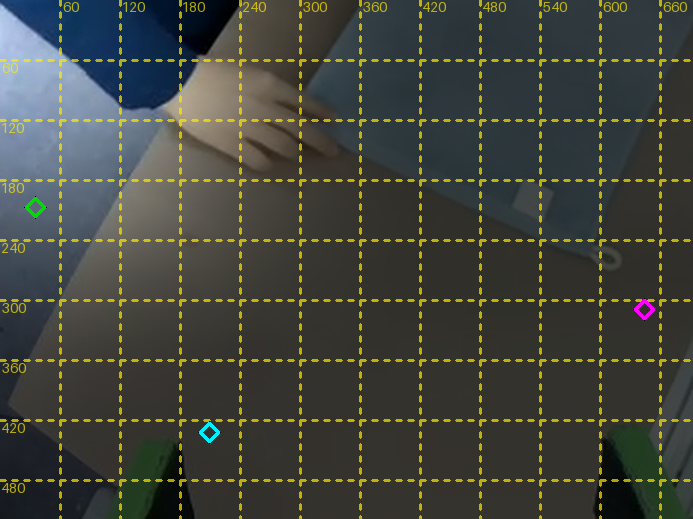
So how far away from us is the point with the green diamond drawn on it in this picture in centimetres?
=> That's 183.0 cm.
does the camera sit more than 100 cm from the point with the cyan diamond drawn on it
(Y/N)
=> N
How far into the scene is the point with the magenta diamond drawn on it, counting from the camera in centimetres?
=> It's about 67.1 cm away.
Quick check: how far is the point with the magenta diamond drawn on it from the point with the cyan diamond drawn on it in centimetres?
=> My estimate is 44.0 cm.
